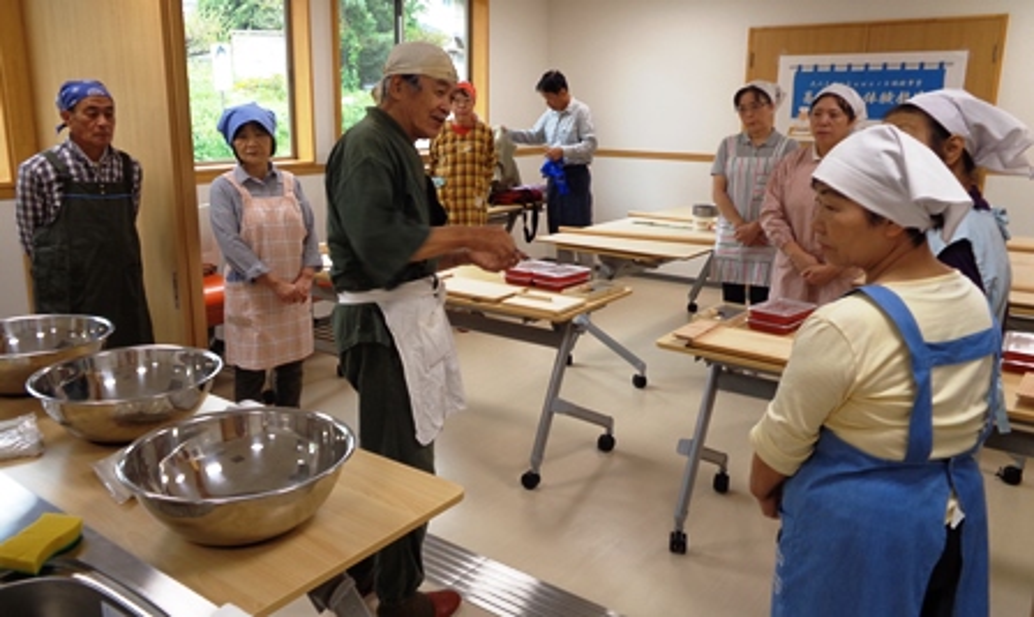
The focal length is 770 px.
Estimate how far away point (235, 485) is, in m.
1.213
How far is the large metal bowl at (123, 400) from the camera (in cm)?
149.3
